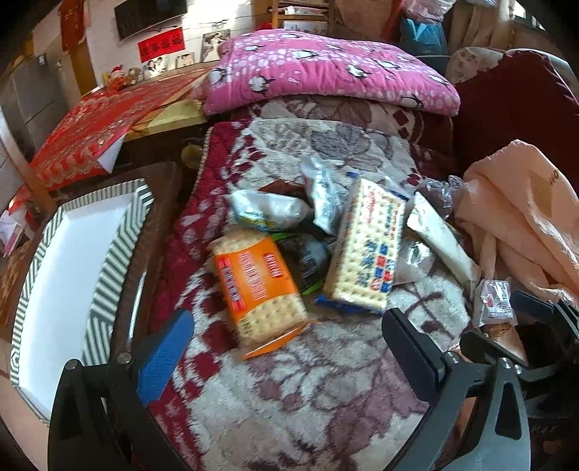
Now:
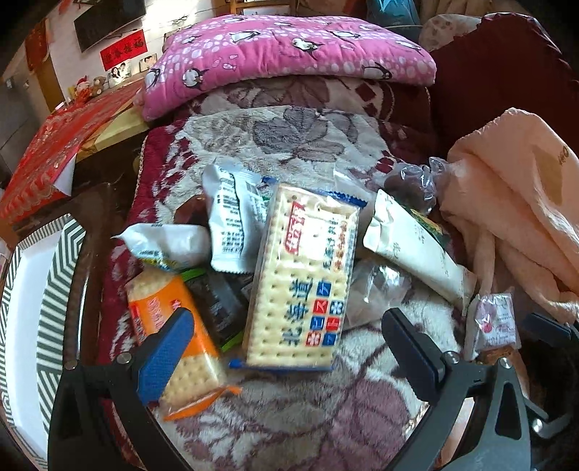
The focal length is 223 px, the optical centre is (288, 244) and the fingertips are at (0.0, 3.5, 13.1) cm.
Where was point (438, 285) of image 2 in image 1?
[453, 265]
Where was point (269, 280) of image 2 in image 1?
[353, 237]
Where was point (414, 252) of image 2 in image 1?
[438, 237]
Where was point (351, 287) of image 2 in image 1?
[399, 253]
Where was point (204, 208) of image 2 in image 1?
[300, 187]
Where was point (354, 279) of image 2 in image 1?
[400, 248]
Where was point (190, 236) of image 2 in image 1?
[290, 204]
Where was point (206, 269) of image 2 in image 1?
[297, 231]
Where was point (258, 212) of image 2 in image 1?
[335, 196]
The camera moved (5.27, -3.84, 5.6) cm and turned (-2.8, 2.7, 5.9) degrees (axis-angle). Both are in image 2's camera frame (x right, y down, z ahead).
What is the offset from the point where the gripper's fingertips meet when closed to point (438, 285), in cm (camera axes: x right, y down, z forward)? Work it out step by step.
Match in image 1: (453, 265)
Lens distortion: too large to triangulate
Depth by eye ≈ 15.0 cm
Right of the camera ≈ 12.3 cm
Down from the camera ≈ 3.4 cm
Offset = (right, down, depth) - fingertips = (12.3, 3.4, 15.0) - (0.0, 3.5, 13.1) = (12.3, -0.1, 1.9) cm
Between the fingers? no
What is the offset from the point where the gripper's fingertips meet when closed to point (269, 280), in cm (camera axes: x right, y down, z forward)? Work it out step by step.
Match in image 1: (353, 237)
Lens distortion: small
Corrected for the turn = (353, 237) rotated by (2.8, -2.7, -5.9) degrees = (340, 220)
Shift in x = 340 - 269 = 71 px
Pixels from centre = 340 - 288 = 52 px
Depth = (focal length · move right - pixels from centre · move ahead) / shift = (223 · 5.27 - 52 · 5.6) / 71 = (1175.21 - 291.2) / 71 = 884.01 / 71 = 12.5 cm
Right of the camera = (x - centre x) · depth / focal length = (269 - 288) · 12.5 / 223 = -1.1 cm
Down from the camera = (y - centre y) · depth / focal length = (280 - 244) · 12.5 / 223 = 2.0 cm
Offset = (right, down, depth) - fingertips = (-1.1, 2.0, 12.5) - (0.0, 3.5, 13.1) = (-1.1, -1.5, -0.6) cm
Between the fingers? maybe
